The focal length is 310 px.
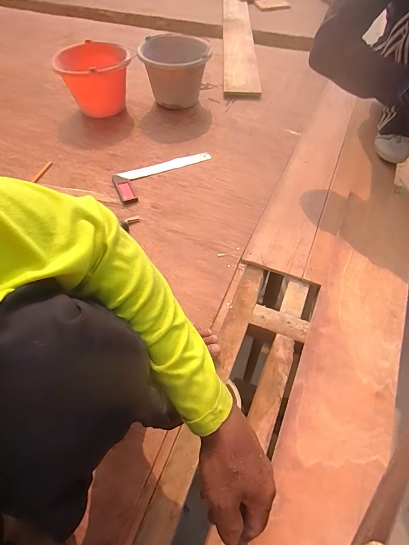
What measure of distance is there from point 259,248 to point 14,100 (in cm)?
117.5

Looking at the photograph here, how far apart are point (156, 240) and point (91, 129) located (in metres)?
0.568

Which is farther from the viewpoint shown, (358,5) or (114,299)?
(358,5)

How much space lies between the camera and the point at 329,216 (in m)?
0.790

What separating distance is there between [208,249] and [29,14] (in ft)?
7.172

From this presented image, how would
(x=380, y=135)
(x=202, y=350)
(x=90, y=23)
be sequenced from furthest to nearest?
(x=90, y=23), (x=380, y=135), (x=202, y=350)

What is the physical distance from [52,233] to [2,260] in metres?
0.041

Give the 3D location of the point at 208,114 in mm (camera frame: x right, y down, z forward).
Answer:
(14, -574, 1112)

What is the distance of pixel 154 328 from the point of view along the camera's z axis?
27.0 centimetres

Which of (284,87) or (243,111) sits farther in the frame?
(284,87)

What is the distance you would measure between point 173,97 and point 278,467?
45.74 inches

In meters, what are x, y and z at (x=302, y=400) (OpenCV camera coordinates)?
(0.171, 0.222, 0.532)

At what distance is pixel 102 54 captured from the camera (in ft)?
3.324

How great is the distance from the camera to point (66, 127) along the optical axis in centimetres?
106.0

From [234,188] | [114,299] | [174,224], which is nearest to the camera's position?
[114,299]

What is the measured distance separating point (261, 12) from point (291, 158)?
5.537 ft

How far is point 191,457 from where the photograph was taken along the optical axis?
50.4 centimetres

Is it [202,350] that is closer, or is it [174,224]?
[202,350]

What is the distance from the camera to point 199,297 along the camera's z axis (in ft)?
2.216

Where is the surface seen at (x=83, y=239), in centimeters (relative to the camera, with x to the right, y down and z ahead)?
(-8.9, -2.4, 22.6)

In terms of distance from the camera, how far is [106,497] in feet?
1.545

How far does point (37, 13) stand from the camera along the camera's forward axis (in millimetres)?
1864

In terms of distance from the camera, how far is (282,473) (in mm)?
471
